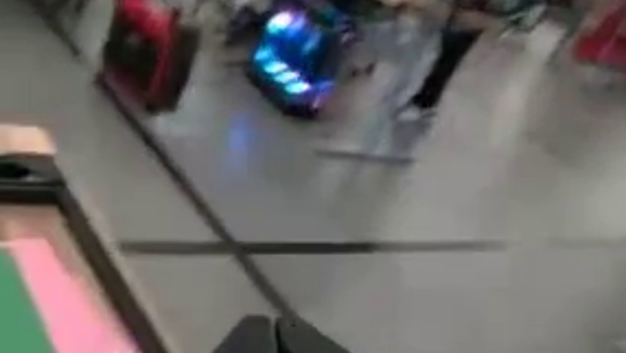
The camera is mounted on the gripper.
| depth at the surface at [611, 1] | 20 ft. |
